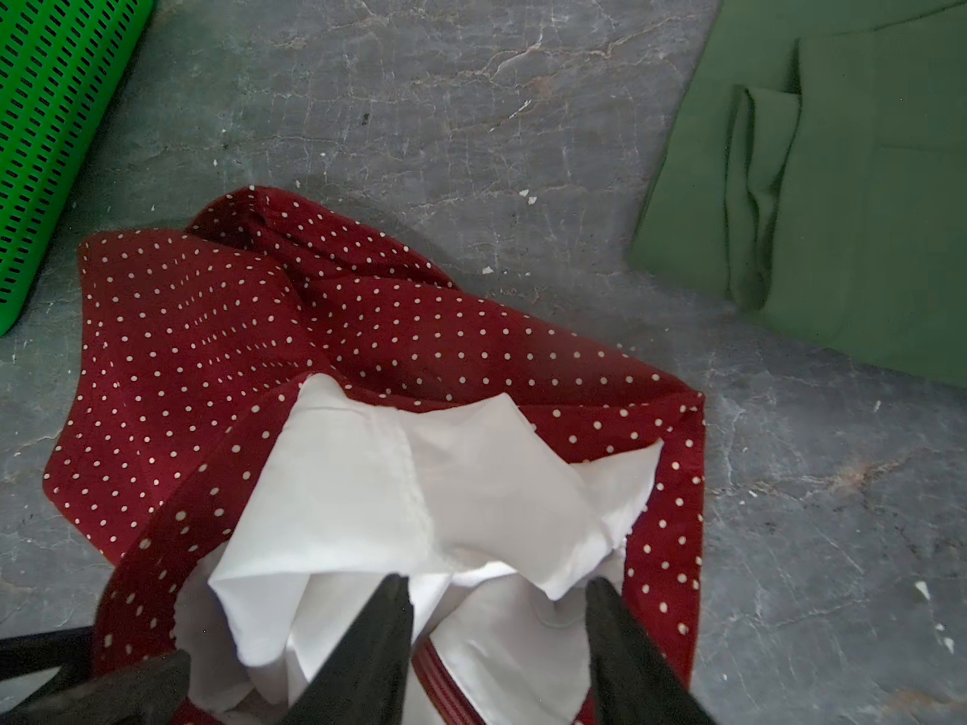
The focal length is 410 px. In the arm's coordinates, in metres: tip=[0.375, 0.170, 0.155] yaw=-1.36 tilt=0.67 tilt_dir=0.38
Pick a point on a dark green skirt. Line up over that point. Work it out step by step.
Dark green skirt: pixel (915, 220)
Spot straight below the gripper: (535, 508)
Offset right in the picture ≈ 0.195 m
Offset up in the picture ≈ 0.139 m
Picture right, in the arm's axes = (cos(yaw), sin(yaw)) = (cos(-1.36), sin(-1.36)) = (0.209, -0.978)
Picture up, in the arm's axes = (-sin(yaw), cos(yaw)) = (0.978, 0.209)
Move = offset right × picture right + offset up × picture up = 0.195 × (0.209, -0.978) + 0.139 × (0.978, 0.209) = (0.177, -0.162) m
Target = tip + move = (0.375, 0.170) + (0.177, -0.162) = (0.552, 0.008) m
Distance to move = √(0.177² + (-0.162)²) = 0.240 m
Lined up before moving (within 0.02 m)? 0.240 ≥ 0.02, so no
